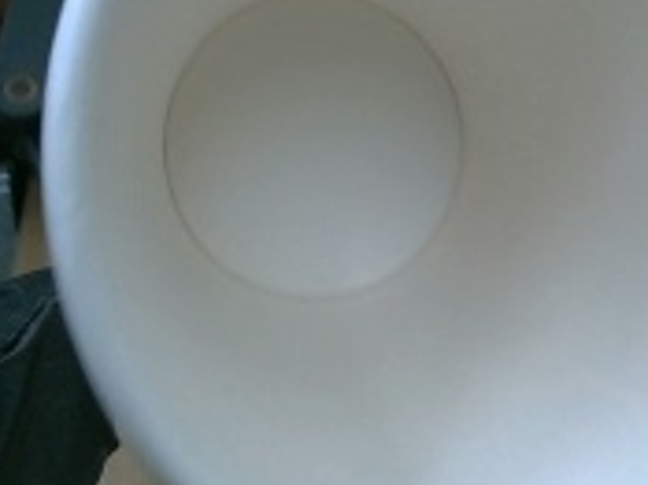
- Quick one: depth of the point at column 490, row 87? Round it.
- Approximately 13 cm.
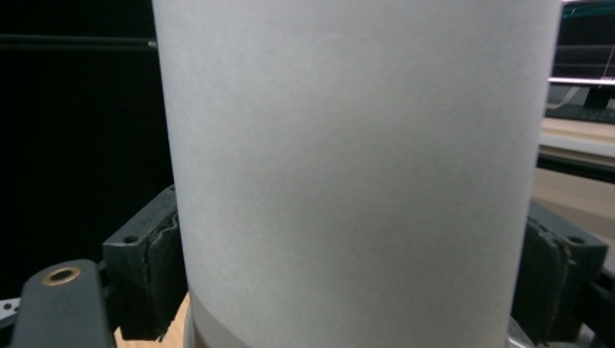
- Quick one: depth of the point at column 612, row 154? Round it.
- Approximately 100 cm.
